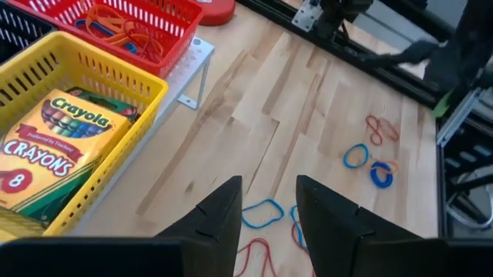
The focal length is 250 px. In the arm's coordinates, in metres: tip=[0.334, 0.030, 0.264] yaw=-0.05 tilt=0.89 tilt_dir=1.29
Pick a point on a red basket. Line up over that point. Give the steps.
Red basket: pixel (172, 15)
Going straight down, the gripper lands at: (201, 249)
Offset right in the image ≈ -0.077 m
Offset up in the image ≈ 0.242 m
Image right, in the arm's axes = (cos(yaw), sin(yaw)) = (cos(-0.05), sin(-0.05)) = (0.999, -0.050)
Image up, in the arm's axes = (-sin(yaw), cos(yaw)) = (0.050, 0.999)
Move = offset right × image right + offset up × image up = -0.077 × (0.999, -0.050) + 0.242 × (0.050, 0.999) = (-0.065, 0.246) m
Goal = tip + move = (0.334, 0.030) + (-0.065, 0.246) = (0.269, 0.276) m
Distance to move = √((-0.065)² + 0.246²) = 0.254 m
Lined up to begin with (within 0.02 m)? 0.254 ≥ 0.02, so no
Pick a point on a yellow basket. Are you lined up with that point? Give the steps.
Yellow basket: pixel (62, 64)
Going straight down, the gripper lands at: (201, 249)
Offset right in the image ≈ -0.162 m
Offset up in the image ≈ 0.139 m
Image right, in the arm's axes = (cos(yaw), sin(yaw)) = (cos(-0.05), sin(-0.05)) = (0.999, -0.050)
Image up, in the arm's axes = (-sin(yaw), cos(yaw)) = (0.050, 0.999)
Move = offset right × image right + offset up × image up = -0.162 × (0.999, -0.050) + 0.139 × (0.050, 0.999) = (-0.155, 0.147) m
Goal = tip + move = (0.334, 0.030) + (-0.155, 0.147) = (0.179, 0.177) m
Distance to move = √((-0.155)² + 0.147²) = 0.214 m
Lined up (within 0.02 m)? 0.214 ≥ 0.02, so no
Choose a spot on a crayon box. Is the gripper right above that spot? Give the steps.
Crayon box: pixel (57, 145)
Going straight down, the gripper lands at: (201, 249)
Offset right in the image ≈ -0.137 m
Offset up in the image ≈ 0.054 m
Image right, in the arm's axes = (cos(yaw), sin(yaw)) = (cos(-0.05), sin(-0.05)) = (0.999, -0.050)
Image up, in the arm's axes = (-sin(yaw), cos(yaw)) = (0.050, 0.999)
Move = offset right × image right + offset up × image up = -0.137 × (0.999, -0.050) + 0.054 × (0.050, 0.999) = (-0.134, 0.061) m
Goal = tip + move = (0.334, 0.030) + (-0.134, 0.061) = (0.200, 0.091) m
Distance to move = √((-0.134)² + 0.061²) = 0.147 m
Lined up (within 0.02 m)? 0.147 ≥ 0.02, so no
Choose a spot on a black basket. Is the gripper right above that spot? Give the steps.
Black basket: pixel (23, 28)
Going straight down, the gripper lands at: (201, 249)
Offset right in the image ≈ -0.202 m
Offset up in the image ≈ 0.168 m
Image right, in the arm's axes = (cos(yaw), sin(yaw)) = (cos(-0.05), sin(-0.05)) = (0.999, -0.050)
Image up, in the arm's axes = (-sin(yaw), cos(yaw)) = (0.050, 0.999)
Move = offset right × image right + offset up × image up = -0.202 × (0.999, -0.050) + 0.168 × (0.050, 0.999) = (-0.193, 0.178) m
Goal = tip + move = (0.334, 0.030) + (-0.193, 0.178) = (0.141, 0.208) m
Distance to move = √((-0.193)² + 0.178²) = 0.263 m
Lined up (within 0.02 m)? 0.263 ≥ 0.02, so no
